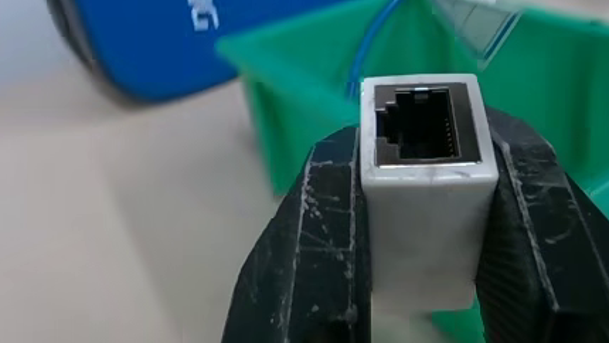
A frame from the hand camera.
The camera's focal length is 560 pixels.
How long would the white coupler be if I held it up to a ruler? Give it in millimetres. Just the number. 38
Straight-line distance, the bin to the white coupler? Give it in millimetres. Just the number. 158
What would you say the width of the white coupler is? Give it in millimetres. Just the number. 17
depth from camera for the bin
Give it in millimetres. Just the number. 211
